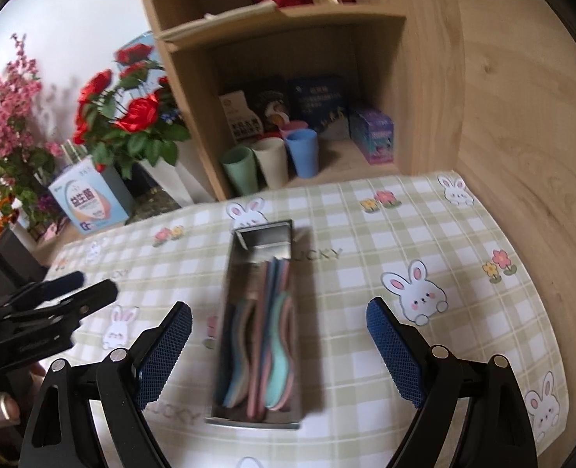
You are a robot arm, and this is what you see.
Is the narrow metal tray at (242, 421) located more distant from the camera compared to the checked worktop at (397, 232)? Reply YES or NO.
NO
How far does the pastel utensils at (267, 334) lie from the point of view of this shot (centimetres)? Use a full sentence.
In this image, the depth of the pastel utensils at (267, 334) is roughly 26.7 cm.
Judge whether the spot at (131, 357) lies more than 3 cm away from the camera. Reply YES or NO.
YES
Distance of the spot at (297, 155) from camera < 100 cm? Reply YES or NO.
YES
